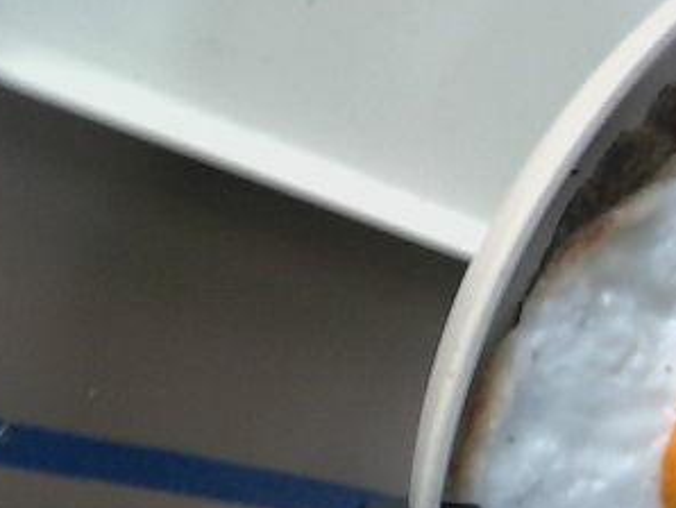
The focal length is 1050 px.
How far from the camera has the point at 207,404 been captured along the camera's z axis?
253 mm

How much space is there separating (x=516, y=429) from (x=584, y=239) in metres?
0.03

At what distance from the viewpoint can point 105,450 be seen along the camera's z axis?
0.24 m

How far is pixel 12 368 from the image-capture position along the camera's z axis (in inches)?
9.11

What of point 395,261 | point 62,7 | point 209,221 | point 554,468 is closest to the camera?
point 554,468

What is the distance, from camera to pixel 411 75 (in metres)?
0.25

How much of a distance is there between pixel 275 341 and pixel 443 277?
4.7 cm

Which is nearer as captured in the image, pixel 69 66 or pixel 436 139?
pixel 69 66

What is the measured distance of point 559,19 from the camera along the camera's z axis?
0.26 metres

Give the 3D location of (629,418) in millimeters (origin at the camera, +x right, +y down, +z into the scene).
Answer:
(45, 25, 164)

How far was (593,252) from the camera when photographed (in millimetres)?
163

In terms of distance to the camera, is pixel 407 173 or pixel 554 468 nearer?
pixel 554 468

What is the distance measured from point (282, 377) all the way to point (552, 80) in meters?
0.10

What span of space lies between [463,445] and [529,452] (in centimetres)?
1.0

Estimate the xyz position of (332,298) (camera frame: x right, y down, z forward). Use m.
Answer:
(-0.001, 0.011, 0.259)

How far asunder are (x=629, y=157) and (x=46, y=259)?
0.13m

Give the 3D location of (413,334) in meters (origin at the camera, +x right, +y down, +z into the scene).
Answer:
(0.019, 0.021, 0.271)

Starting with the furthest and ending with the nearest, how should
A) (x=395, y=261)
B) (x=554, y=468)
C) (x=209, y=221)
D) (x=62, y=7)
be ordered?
(x=395, y=261) > (x=209, y=221) > (x=62, y=7) > (x=554, y=468)

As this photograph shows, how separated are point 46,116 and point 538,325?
117 millimetres

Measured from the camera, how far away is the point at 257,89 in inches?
9.30

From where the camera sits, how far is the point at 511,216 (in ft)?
0.51

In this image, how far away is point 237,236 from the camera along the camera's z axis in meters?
0.24
